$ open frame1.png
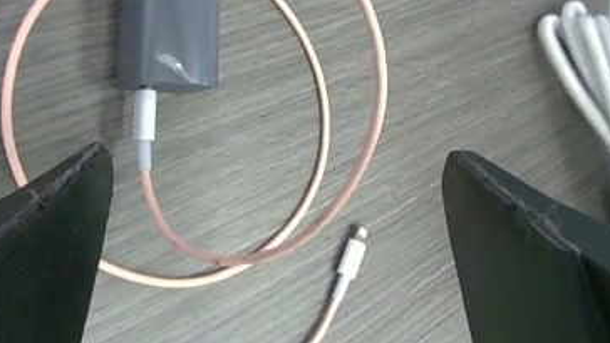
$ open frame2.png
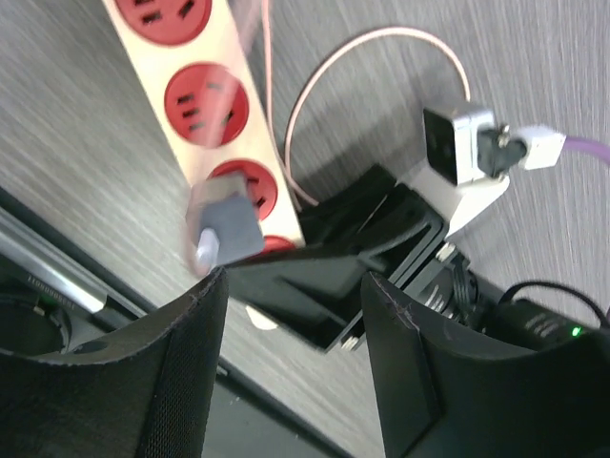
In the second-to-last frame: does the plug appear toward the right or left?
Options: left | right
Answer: left
